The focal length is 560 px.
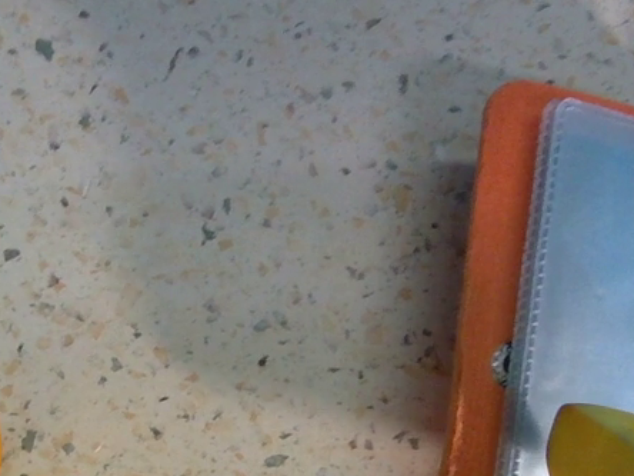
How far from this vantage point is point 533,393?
103 mm

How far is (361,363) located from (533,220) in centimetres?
4.3

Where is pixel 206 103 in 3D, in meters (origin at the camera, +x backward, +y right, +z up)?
(-0.109, -0.022, 0.027)

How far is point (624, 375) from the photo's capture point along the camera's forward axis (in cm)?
10.8

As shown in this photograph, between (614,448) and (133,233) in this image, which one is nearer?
(614,448)

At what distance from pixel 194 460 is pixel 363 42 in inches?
3.62

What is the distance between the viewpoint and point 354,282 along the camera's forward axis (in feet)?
0.382

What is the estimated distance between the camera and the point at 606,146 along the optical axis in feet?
0.351

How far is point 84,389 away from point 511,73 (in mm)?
112

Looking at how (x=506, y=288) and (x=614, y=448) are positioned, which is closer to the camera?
(x=614, y=448)

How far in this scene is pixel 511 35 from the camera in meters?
0.127

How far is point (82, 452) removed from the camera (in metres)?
0.102

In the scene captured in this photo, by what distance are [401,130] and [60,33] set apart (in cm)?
7.2

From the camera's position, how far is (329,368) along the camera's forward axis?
0.115 metres

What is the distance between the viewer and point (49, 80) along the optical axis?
0.334ft

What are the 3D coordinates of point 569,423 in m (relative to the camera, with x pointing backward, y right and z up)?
(-0.093, 0.040, -0.030)

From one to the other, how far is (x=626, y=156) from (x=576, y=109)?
0.013 metres

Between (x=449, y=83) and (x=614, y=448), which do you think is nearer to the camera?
(x=614, y=448)

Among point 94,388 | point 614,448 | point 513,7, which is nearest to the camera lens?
point 614,448

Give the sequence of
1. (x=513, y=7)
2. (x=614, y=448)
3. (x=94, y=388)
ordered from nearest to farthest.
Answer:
(x=614, y=448) → (x=94, y=388) → (x=513, y=7)

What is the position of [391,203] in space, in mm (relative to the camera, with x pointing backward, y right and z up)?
(-119, 15, 7)

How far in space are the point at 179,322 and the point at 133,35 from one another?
0.057 m

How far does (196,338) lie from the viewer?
108 mm
